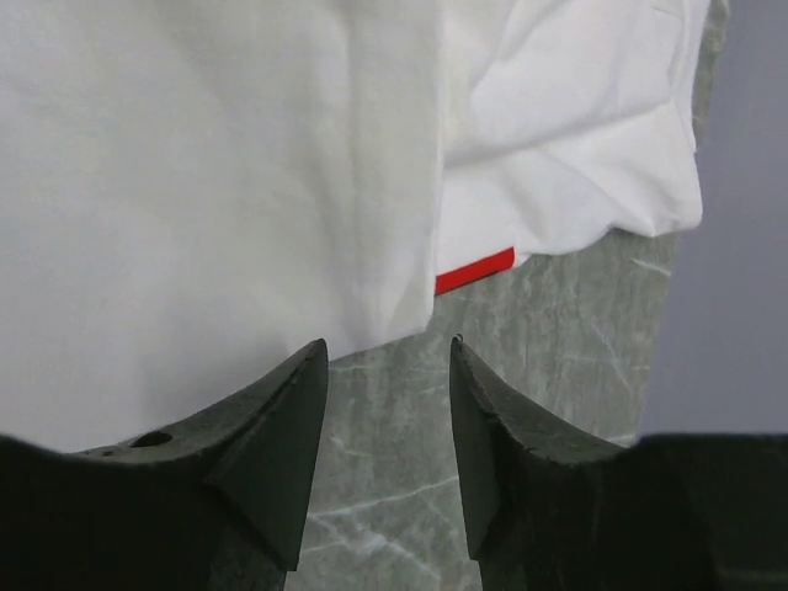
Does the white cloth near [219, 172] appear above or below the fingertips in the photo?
above
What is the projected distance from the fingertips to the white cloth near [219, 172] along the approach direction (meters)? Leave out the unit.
0.047
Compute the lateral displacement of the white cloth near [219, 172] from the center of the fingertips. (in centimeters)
left: 5.4
